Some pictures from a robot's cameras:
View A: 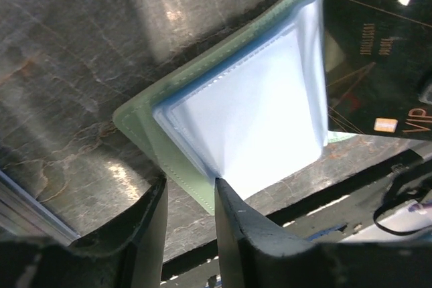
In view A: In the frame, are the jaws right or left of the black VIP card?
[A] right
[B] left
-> [B]
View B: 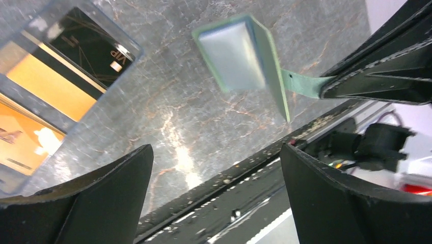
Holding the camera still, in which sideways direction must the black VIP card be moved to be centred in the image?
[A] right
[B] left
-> [A]
